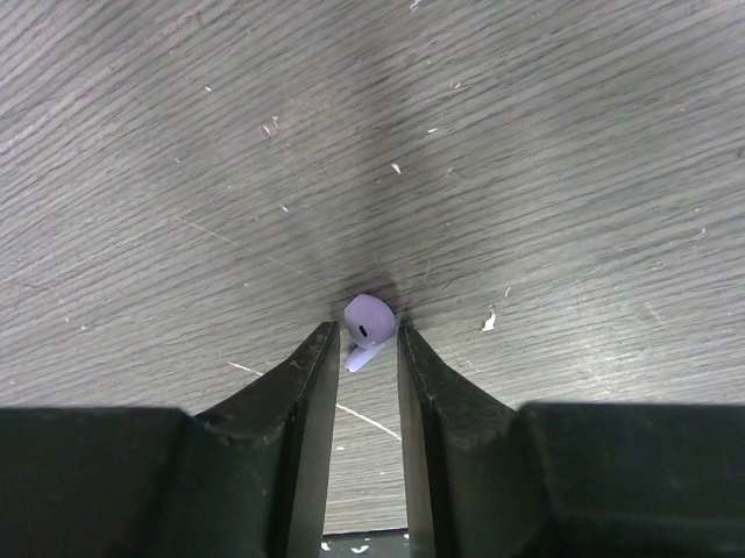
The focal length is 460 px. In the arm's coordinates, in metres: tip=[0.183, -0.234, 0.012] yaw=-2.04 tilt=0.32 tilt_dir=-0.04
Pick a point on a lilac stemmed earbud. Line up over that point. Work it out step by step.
Lilac stemmed earbud: at (368, 316)
Going straight down, the gripper lands at: (365, 332)
Offset right in the image ~ 0.001 m
Offset up in the image ~ 0.011 m
Image right, in the arm's axes = (cos(yaw), sin(yaw)) = (cos(-2.04), sin(-2.04)) = (-0.452, -0.892)
Image up, in the arm's axes = (-sin(yaw), cos(yaw)) = (0.892, -0.452)
Move = offset right * image right + offset up * image up = 0.001 * (-0.452, -0.892) + 0.011 * (0.892, -0.452) = (0.009, -0.006) m
New position = tip + move = (0.183, -0.234) + (0.009, -0.006) = (0.192, -0.240) m
Distance to move = sqrt(0.009**2 + (-0.006)**2) = 0.011 m
Lined up before the move (within 0.02 m)? 0.011 < 0.02, so yes
